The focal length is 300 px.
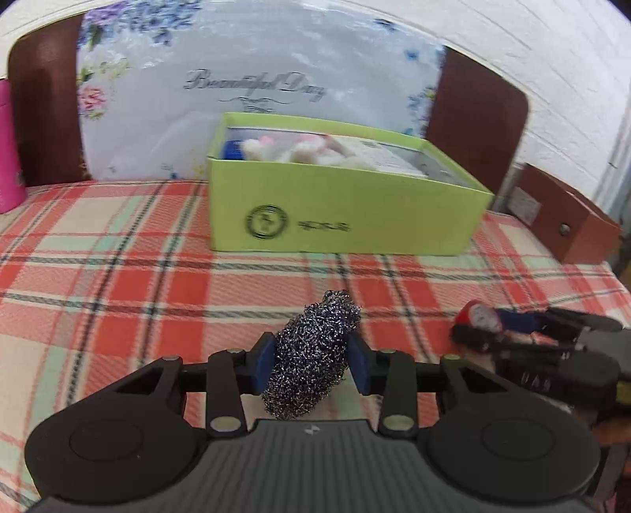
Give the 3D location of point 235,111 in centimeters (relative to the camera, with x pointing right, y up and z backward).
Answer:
(-9.4, 19.3, -31.9)

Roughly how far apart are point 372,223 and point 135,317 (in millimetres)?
215

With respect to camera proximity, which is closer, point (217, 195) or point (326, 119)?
point (217, 195)

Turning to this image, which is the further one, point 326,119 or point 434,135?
point 434,135

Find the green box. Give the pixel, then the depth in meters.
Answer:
(339, 205), 0.243 meters

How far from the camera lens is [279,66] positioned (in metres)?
0.290

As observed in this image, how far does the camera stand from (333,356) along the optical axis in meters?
0.137

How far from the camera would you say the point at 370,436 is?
2.20 inches

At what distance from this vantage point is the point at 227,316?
0.206 m

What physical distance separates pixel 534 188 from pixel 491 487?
58.1 cm

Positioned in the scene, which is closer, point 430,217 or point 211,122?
point 430,217

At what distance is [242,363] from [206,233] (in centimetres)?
19.7

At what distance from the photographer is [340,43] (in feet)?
0.918

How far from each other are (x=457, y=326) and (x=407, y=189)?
0.124 meters

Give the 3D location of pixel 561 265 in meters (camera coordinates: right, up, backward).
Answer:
(0.439, 0.003, -0.374)

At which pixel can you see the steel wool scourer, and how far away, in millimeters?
[312, 359], 134 millimeters

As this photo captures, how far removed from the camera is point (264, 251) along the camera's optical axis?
10.39 inches

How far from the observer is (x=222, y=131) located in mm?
262

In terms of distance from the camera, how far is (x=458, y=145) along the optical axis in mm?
392
